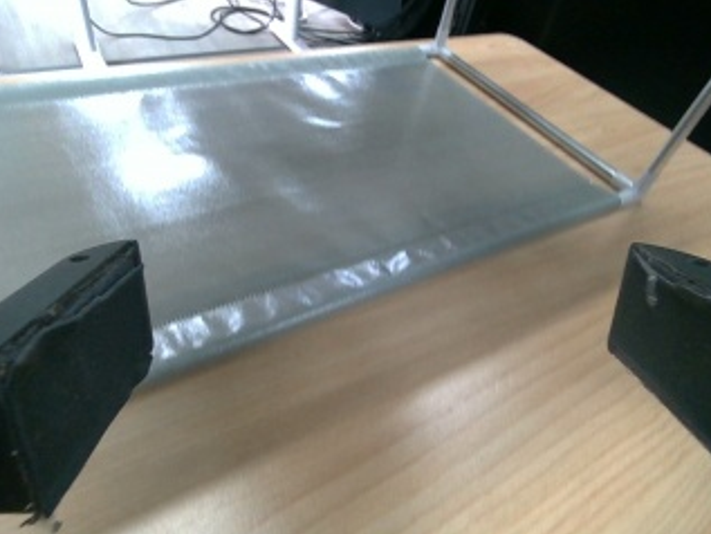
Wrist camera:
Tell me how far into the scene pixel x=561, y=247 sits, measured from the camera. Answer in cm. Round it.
The depth is 33 cm.
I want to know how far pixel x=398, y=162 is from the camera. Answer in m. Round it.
Around 0.36 m.
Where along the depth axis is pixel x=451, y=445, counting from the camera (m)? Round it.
Depth: 0.22 m.
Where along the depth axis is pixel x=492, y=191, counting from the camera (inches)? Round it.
Close to 14 in.
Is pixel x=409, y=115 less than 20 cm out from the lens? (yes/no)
No
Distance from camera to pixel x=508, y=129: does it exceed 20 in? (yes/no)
No
